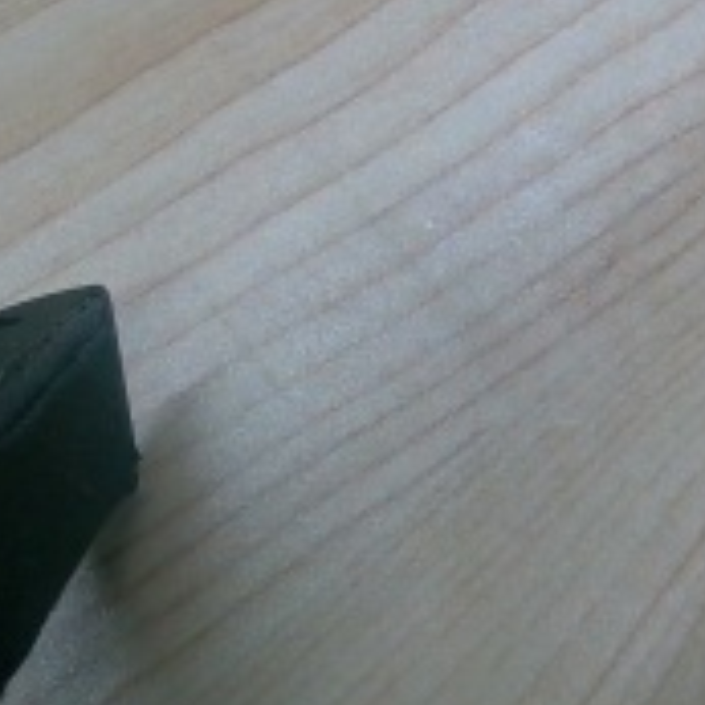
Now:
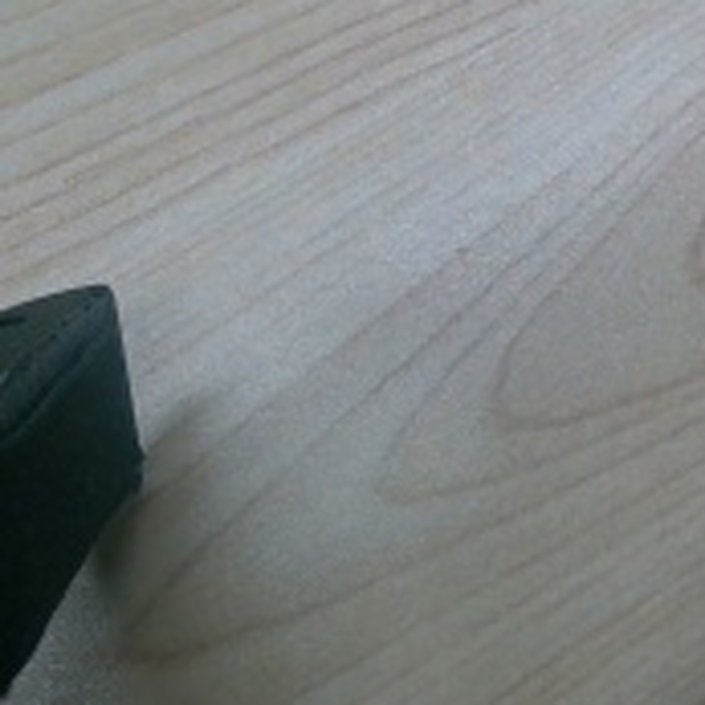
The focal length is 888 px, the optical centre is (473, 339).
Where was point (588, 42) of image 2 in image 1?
[582, 437]
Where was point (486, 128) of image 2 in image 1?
[465, 579]
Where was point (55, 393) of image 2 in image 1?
on the gripper
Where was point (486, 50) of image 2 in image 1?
[456, 460]
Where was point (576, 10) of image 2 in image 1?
[562, 389]
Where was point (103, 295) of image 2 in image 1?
on the gripper
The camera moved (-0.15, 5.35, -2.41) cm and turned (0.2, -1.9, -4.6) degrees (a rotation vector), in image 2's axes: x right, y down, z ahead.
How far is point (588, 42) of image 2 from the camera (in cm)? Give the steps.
In image 1: (582, 437)
Lens distortion: small
Without the rotation = (582, 437) rotated by (-0.2, 1.9, 4.6) degrees = (604, 450)
Parallax in y = 450 - 42 = 408 px
Pixels from centre = 450 - 339 = 111 px
Depth = (focal length * move down - pixels from centre * move ahead) / parallax = (888 * 5.35 - 111 * (-2.41)) / 408 = (4750.8 - (-267.51)) / 408 = 5018.31 / 408 = 12.3 cm
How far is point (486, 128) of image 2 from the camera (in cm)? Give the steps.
In image 1: (465, 579)
Lens distortion: small
Without the rotation = (465, 579) rotated by (-0.2, 1.9, 4.6) degrees = (475, 582)
Parallax in y = 582 - 128 = 454 px
Pixels from centre = 582 - 339 = 243 px
Depth = (focal length * move down - pixels from centre * move ahead) / parallax = (888 * 5.35 - 243 * (-2.41)) / 454 = (4750.8 - (-585.63)) / 454 = 5336.43 / 454 = 11.8 cm
